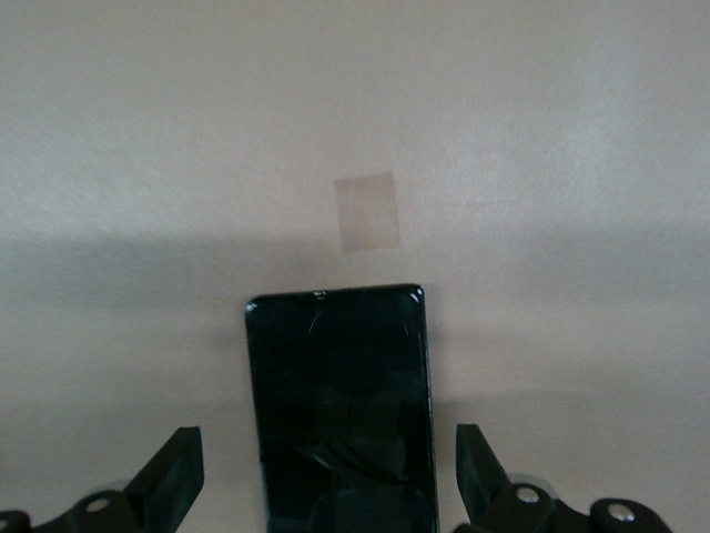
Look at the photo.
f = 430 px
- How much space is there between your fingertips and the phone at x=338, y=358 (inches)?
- 1.1 in
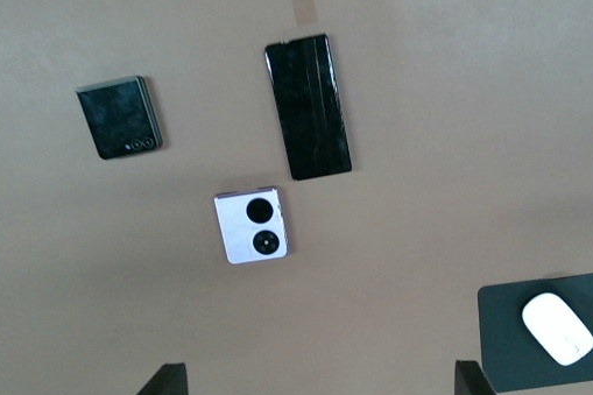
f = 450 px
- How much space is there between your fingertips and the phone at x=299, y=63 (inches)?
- 15.8 in
